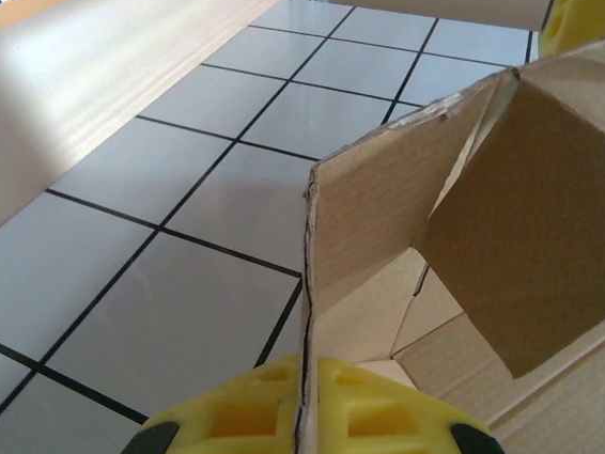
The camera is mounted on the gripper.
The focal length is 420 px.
Input: the spot at [276, 259] or the spot at [167, 147] nearer to camera
Tell me briefly.
Output: The spot at [276, 259].
Input: From where this photo was taken, how far away is the spot at [354, 105] (cm)? Tell me briefly.
Output: I'd say 36.0 centimeters.
Input: Which is closest to the camera between the spot at [104, 375] and the spot at [598, 124]? Tell me briefly.
Output: The closer one is the spot at [598, 124].
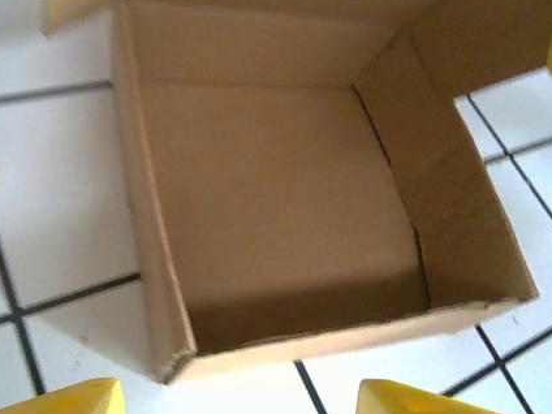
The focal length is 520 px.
Input: the spot at [314, 103] or the spot at [108, 301] nearer to camera
Tell me briefly.
Output: The spot at [108, 301].
Input: From where this photo was taken, how far away is the spot at [266, 383] (cm)? Tell me briefly.
Output: I'd say 21.1 centimeters.
Input: Which is closest to the camera between the spot at [323, 192] and the spot at [99, 1]? Tell me briefly.
Output: The closer one is the spot at [99, 1].
